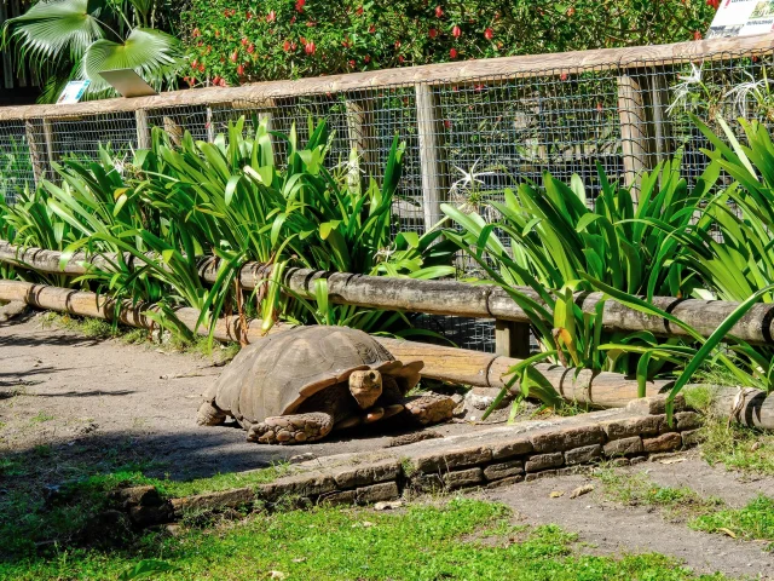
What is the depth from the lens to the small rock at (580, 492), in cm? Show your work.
Edges: (569, 495), (594, 486)
True size parallel to the image plane ≈ 10.5 cm
Size in the image = √((594 - 569)² + (495 - 486)²) = 27 px
Focal length ≈ 1160 px
Distance from the camera = focal length × true size / size in the image = 1160 × 10.5 / 27 = 451.1 cm
